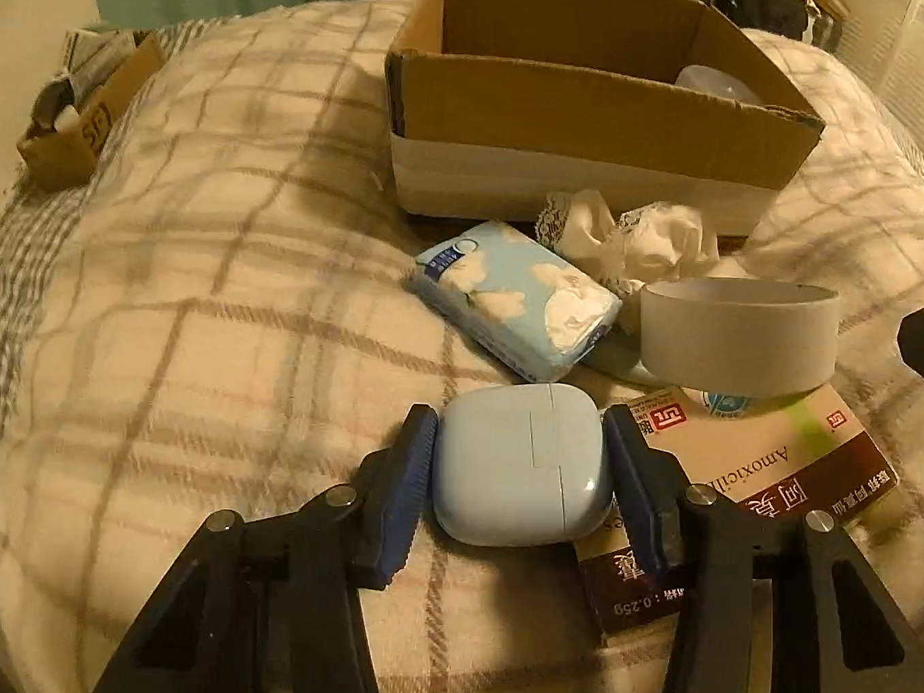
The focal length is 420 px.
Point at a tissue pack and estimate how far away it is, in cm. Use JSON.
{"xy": [514, 298], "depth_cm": 15.1}
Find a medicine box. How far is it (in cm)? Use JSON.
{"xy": [774, 492], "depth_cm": 9.7}
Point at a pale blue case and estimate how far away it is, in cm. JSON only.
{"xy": [525, 472], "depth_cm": 9.5}
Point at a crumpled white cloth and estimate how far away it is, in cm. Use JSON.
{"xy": [637, 239], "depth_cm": 16.5}
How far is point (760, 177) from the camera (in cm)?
18.7
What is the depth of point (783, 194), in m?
0.253
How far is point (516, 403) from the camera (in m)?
0.109
